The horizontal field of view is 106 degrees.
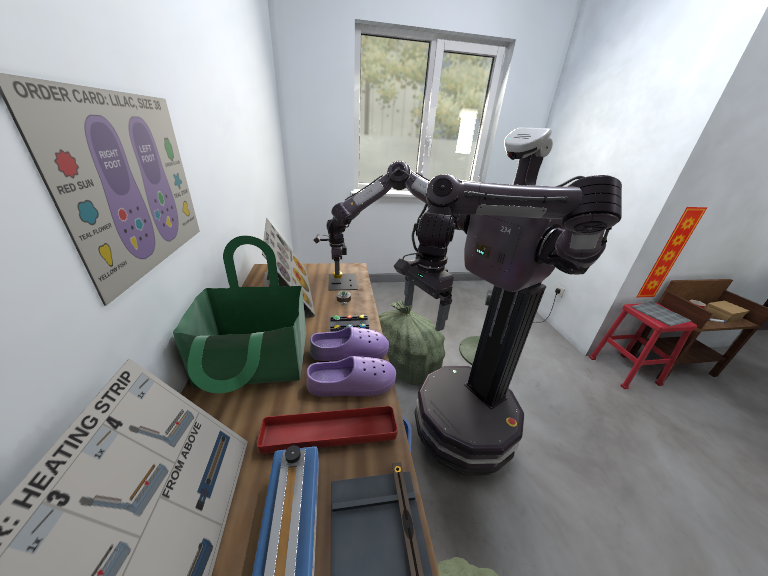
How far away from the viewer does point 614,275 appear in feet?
6.435

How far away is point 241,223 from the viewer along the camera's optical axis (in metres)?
1.280

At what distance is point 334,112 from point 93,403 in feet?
7.954

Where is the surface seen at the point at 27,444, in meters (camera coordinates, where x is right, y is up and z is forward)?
(-0.477, -0.209, 0.385)

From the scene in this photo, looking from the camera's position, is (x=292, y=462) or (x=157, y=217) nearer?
(x=292, y=462)

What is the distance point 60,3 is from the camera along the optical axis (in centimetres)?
44.7

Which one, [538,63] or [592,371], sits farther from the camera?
[538,63]

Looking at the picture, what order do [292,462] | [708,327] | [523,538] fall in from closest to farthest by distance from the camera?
[292,462], [523,538], [708,327]

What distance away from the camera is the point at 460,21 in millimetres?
2120

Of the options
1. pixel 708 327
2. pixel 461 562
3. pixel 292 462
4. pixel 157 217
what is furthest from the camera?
pixel 708 327

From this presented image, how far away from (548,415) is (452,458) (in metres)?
0.770

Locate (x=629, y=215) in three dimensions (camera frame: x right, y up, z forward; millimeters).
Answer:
(1580, 467, 1852)

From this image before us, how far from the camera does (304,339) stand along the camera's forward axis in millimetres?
942

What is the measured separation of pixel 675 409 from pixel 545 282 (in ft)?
3.939

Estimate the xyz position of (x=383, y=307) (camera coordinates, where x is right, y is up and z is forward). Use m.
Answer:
(-0.005, -0.179, 2.647)

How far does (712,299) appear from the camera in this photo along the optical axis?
6.766ft

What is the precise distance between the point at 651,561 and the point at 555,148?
8.727 ft

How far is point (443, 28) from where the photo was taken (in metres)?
2.125

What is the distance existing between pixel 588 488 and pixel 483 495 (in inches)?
20.47

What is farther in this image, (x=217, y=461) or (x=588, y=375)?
(x=588, y=375)

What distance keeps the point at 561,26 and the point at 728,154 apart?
1.542 m

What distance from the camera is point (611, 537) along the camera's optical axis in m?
1.203

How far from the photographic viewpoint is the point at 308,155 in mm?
2397
